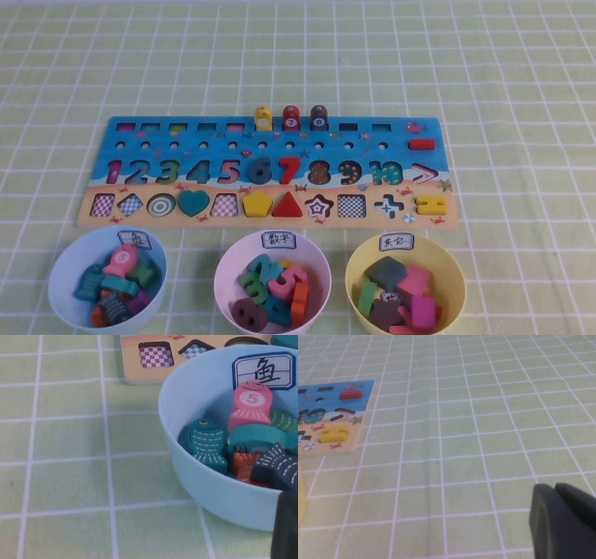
**Question:** how far away is the bowl at (x=221, y=491) from the point at (x=19, y=509)
**Answer:** 11.4 cm.

**Question:** does the camera sit more than 30 cm from the bowl at (x=221, y=491)
**Answer:** No.

**Question:** At what distance from the camera does the point at (x=121, y=429) appear?
**Answer:** 31.5 cm.

**Question:** What's the camera's distance to the point at (x=272, y=343)?
**Answer:** 37.6 cm.

**Question:** So is the point at (x=240, y=435) further from the camera than 43 cm, would you say?
**Answer:** No.

**Question:** Please compare the point at (x=19, y=509) and the point at (x=218, y=338) and say which is nearer to the camera.
**Answer:** The point at (x=19, y=509).

